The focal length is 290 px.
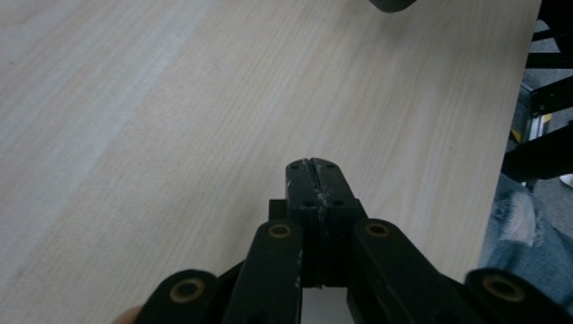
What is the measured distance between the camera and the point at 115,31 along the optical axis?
0.128 metres

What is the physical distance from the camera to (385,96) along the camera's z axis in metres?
0.166

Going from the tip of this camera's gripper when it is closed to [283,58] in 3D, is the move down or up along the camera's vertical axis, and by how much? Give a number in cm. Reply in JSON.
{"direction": "up", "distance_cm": 6.1}

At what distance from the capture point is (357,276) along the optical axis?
0.243 feet

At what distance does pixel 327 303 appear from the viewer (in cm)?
12.3

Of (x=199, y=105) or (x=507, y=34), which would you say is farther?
(x=507, y=34)

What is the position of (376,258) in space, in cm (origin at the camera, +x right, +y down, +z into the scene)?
(1.9, 2.0, 6.2)

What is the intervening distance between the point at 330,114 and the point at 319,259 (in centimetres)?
9.1

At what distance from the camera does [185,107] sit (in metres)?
0.132

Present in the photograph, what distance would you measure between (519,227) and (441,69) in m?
0.142

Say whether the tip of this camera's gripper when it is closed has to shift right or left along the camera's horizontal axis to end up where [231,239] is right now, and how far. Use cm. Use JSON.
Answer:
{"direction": "left", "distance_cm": 3.4}

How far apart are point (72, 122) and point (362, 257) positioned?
0.122 meters

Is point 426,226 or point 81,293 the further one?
point 426,226

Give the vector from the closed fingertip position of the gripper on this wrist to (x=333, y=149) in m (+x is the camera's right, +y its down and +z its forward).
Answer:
(0.014, -0.014, 0.038)

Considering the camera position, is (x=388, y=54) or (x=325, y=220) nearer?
(x=325, y=220)

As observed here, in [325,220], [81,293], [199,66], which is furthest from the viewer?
[199,66]

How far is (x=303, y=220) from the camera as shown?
7.9cm

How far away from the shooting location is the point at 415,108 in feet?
0.559

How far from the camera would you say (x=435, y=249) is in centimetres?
16.0

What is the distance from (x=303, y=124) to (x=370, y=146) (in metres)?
0.040

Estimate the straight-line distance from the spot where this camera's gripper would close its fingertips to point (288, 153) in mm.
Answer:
34

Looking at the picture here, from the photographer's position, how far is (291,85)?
0.150m

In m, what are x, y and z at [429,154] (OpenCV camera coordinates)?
(0.082, -0.004, 0.168)

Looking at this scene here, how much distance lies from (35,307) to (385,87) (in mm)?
186

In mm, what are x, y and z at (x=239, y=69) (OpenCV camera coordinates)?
(-23, -45, 143)

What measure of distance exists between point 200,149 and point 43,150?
59 mm

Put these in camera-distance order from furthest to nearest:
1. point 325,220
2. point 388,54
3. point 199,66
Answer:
1. point 388,54
2. point 199,66
3. point 325,220
